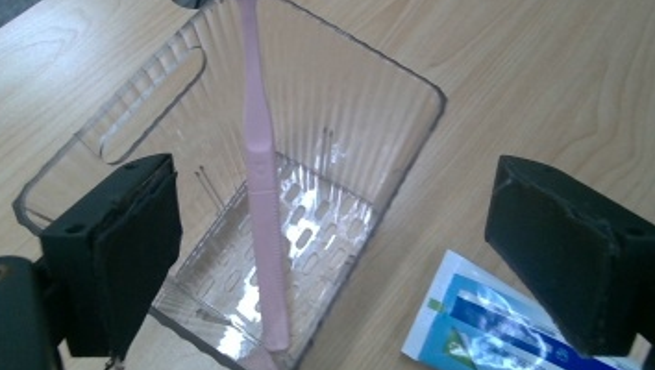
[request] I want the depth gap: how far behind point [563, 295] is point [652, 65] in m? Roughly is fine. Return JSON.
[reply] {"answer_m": 0.21}
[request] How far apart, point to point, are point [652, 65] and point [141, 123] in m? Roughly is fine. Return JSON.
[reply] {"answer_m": 0.33}
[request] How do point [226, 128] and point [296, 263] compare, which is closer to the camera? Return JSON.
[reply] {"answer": "point [226, 128]"}
